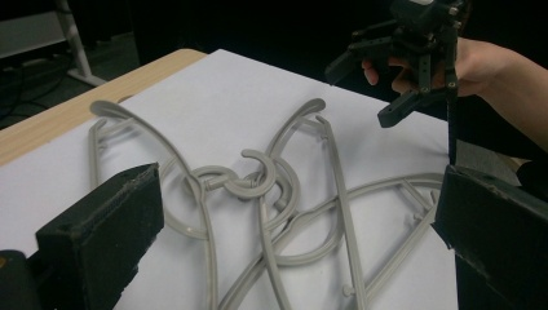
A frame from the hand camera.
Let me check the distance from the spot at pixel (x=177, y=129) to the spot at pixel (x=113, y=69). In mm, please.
~1824 mm
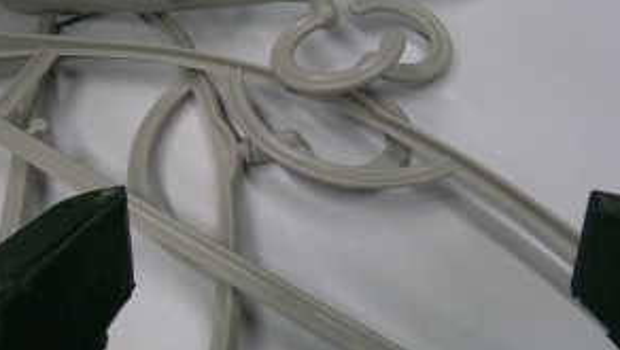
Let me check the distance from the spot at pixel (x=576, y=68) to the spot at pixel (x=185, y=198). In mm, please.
~216 mm
